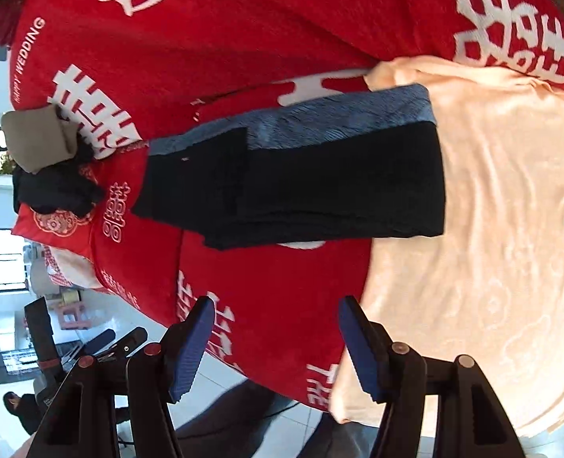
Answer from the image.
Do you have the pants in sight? Yes.
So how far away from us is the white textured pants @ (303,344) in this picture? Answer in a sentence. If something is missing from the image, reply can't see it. can't see it
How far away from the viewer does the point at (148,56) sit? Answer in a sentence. From the lens, the point at (148,56) is about 284 millimetres away.
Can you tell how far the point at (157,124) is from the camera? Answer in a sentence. In this image, the depth of the point at (157,124) is roughly 472 millimetres.
